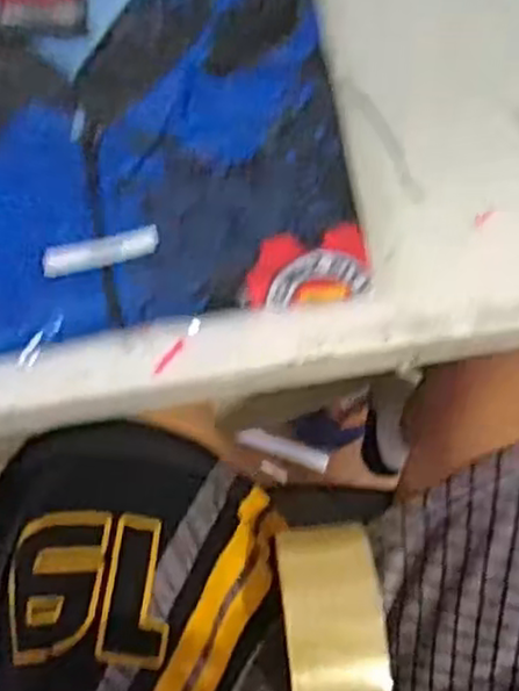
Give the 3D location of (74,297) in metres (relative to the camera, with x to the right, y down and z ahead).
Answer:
(-0.074, -0.017, 0.346)

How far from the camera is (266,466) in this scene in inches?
49.20

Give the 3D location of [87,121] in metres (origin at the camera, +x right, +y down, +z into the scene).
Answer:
(-0.071, -0.092, 0.372)

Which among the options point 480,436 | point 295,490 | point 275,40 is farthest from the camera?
point 295,490

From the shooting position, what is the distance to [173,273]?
34.8 cm

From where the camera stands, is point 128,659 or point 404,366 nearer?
point 128,659

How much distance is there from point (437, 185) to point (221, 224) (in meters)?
0.102

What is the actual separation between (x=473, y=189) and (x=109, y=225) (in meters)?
0.164

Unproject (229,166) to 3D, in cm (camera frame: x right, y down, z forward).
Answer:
(-1.2, -7.4, 36.9)

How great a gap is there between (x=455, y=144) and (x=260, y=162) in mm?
91

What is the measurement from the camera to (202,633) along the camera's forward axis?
15.90 inches

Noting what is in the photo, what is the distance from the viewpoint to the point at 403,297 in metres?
0.368

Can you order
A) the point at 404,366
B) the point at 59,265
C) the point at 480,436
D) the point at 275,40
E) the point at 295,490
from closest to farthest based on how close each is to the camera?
the point at 59,265
the point at 275,40
the point at 404,366
the point at 480,436
the point at 295,490

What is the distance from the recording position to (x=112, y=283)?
345 mm

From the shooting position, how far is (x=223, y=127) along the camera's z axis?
374 millimetres

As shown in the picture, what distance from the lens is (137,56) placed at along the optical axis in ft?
1.250

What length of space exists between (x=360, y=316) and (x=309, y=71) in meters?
0.110

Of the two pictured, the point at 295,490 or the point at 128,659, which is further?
the point at 295,490

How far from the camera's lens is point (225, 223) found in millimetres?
360

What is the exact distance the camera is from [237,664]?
0.396 m

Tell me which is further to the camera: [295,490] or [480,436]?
[295,490]

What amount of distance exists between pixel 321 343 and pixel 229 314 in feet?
0.144

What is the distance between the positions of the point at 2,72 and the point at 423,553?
31.3 centimetres
